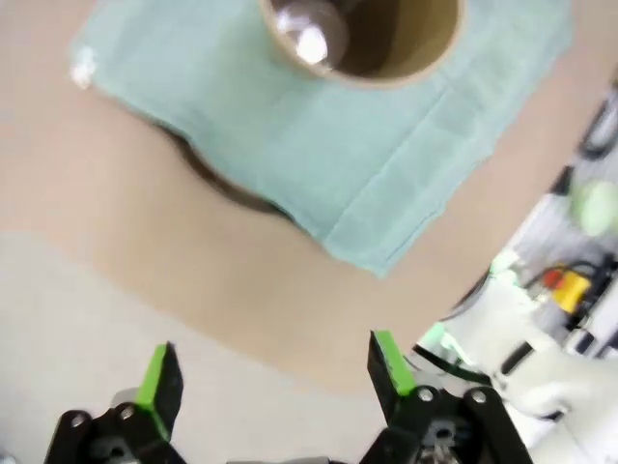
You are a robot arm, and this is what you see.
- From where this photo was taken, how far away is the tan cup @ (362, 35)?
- 0.232 metres.
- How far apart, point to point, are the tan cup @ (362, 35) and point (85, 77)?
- 0.233 metres.
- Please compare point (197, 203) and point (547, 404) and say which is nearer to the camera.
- Point (197, 203).
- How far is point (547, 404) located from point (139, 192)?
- 0.550 metres.
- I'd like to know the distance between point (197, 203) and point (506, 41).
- 0.339 metres.
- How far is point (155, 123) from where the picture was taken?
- 0.261 metres.
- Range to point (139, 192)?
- 0.288 metres.
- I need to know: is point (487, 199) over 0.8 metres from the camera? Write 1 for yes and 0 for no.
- 0
